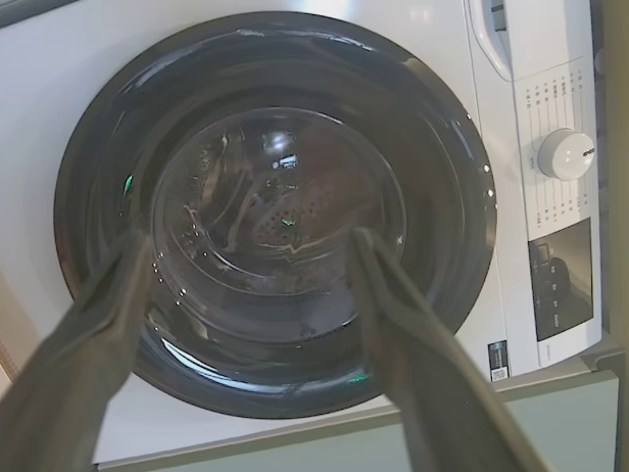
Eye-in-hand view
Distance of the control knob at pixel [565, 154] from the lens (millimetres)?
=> About 524mm.
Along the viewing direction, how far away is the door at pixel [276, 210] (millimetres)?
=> About 582mm.
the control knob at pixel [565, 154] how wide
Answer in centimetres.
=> About 5.5cm.
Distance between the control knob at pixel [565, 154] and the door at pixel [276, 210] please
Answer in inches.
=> About 12.3in.
